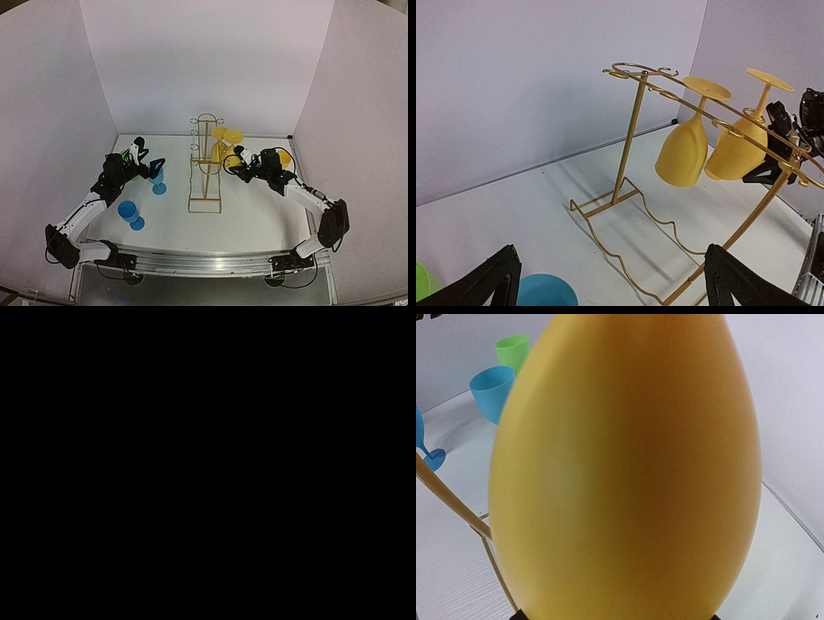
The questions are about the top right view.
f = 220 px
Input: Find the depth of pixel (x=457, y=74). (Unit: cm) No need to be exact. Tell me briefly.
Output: The range from the camera to pixel (x=457, y=74) is 34 centimetres.
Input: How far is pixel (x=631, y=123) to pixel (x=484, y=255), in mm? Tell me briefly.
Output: The 3D distance between pixel (x=631, y=123) and pixel (x=484, y=255) comes to 390 millimetres.
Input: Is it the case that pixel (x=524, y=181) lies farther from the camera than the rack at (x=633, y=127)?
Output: yes
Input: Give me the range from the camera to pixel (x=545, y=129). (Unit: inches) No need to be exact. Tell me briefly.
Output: Pixel (x=545, y=129) sits 22 inches from the camera.
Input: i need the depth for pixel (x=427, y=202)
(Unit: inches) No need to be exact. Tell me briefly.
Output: Pixel (x=427, y=202) is at a depth of 17 inches.
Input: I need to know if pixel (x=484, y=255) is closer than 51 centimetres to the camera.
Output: yes
